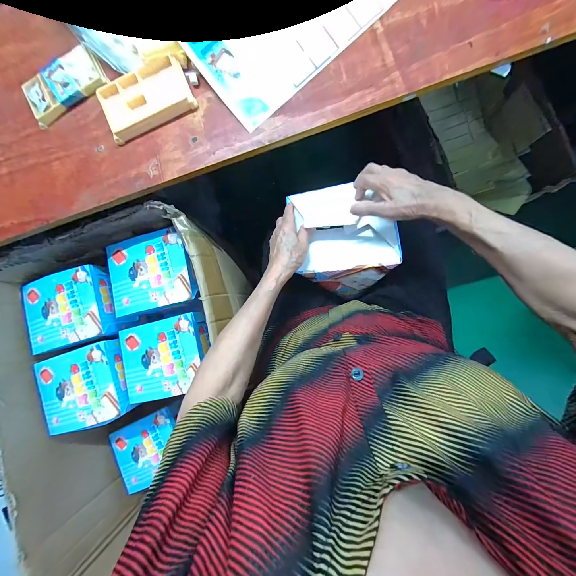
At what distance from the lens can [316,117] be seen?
14.49 inches

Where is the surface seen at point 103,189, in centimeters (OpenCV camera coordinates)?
(-30.1, -16.1, 42.1)

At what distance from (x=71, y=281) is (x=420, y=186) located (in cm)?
63.5

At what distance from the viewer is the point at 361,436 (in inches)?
8.19

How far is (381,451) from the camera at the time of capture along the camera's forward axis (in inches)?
7.67

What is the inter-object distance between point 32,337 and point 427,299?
0.777 m

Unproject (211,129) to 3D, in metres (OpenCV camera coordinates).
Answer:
(-0.117, -0.241, 0.392)

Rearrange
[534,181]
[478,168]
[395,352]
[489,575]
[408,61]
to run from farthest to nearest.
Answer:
[478,168] > [534,181] > [408,61] > [395,352] > [489,575]

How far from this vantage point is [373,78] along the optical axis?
362 mm

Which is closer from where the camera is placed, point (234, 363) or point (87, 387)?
point (234, 363)

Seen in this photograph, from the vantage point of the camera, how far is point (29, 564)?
436 mm

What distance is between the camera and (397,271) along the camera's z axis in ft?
1.650

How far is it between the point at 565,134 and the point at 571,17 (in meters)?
0.566

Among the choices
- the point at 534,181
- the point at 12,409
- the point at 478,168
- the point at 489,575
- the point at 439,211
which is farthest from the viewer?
the point at 478,168

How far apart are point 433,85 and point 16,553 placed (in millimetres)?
978

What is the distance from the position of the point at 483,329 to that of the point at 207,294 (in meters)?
0.667

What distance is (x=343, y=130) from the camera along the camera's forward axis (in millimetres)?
390

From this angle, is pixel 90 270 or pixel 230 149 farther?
pixel 90 270

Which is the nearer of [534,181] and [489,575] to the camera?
[489,575]

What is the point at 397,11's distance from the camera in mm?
363

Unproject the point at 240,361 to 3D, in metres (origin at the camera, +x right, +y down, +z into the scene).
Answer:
(-0.060, 0.094, 0.328)

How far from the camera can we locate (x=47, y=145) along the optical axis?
1.398 feet

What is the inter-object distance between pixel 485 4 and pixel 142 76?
0.490m
